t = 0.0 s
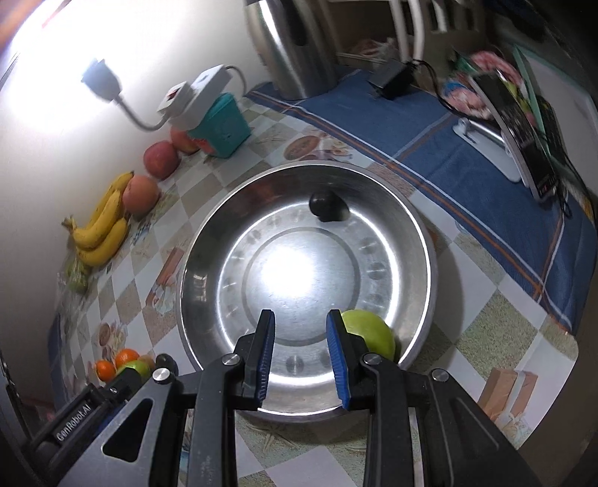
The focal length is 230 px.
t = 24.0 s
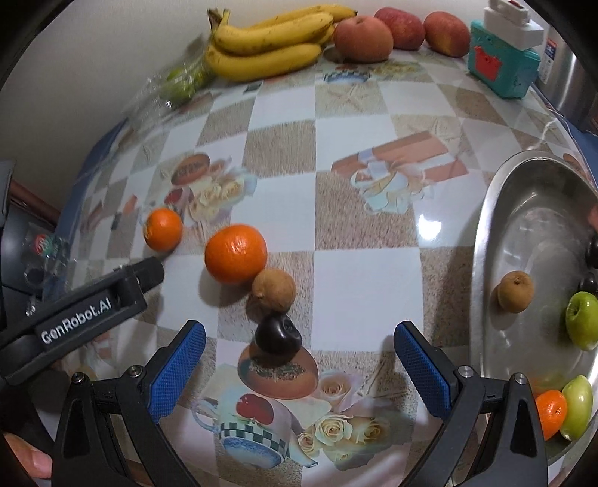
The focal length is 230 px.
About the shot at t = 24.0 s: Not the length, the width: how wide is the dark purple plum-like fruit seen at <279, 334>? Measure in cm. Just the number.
2.6

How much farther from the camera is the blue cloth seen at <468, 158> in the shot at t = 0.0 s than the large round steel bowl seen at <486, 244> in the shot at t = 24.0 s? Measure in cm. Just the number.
11.3

